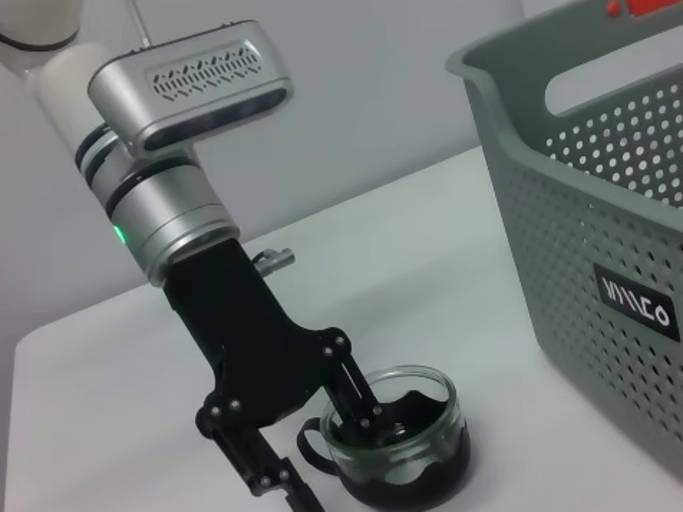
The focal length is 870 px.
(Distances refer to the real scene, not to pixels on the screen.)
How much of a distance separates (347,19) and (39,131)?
30.7cm

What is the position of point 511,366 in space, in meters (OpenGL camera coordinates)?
(0.106, -0.069, -0.543)

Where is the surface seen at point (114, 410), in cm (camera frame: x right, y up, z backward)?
(-16.9, -11.5, -64.9)

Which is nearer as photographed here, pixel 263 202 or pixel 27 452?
pixel 27 452

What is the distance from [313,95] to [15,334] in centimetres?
37.7

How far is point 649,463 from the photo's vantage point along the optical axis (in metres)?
0.437

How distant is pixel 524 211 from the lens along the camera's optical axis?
0.459m

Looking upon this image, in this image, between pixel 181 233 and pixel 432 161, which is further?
pixel 432 161

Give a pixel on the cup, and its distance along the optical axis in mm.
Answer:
(426, 442), 435 mm

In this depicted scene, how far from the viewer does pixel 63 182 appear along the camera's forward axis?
32.20 inches

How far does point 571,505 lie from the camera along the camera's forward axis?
1.408 feet

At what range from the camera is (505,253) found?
676 mm

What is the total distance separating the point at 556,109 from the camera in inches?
36.68

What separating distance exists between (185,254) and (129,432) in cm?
22.7

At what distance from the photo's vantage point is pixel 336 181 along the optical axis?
894 mm

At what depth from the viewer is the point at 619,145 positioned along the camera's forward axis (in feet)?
1.842

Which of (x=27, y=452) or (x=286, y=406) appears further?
(x=27, y=452)

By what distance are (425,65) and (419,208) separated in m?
0.166
